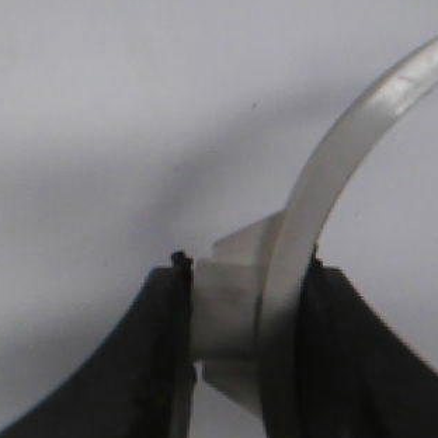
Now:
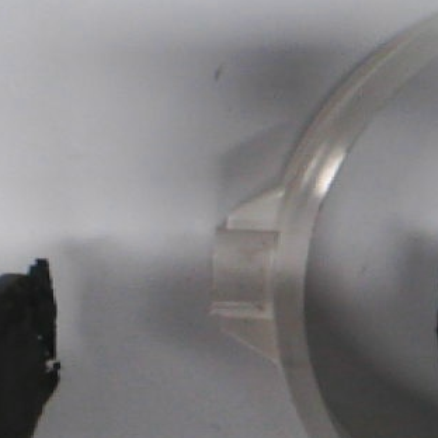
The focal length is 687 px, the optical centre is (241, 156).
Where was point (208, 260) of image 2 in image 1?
[257, 221]
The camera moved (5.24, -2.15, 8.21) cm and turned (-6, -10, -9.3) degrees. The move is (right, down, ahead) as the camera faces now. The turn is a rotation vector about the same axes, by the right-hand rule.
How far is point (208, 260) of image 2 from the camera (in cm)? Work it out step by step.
Same point in image 1: (257, 221)
Lens distortion: small
With the camera's turn undone = (257, 221) rotated by (6, 10, 9.3) degrees = (373, 161)
Disparity in x = 373 - 208 = 165 px
Pixels from centre = 373 - 241 = 132 px
Depth = (focal length * move right - pixels from centre * move ahead) / disparity = (687 * 5.24 - 132 * 8.21) / 165 = (3599.88 - 1083.72) / 165 = 2516.16 / 165 = 15.2 cm
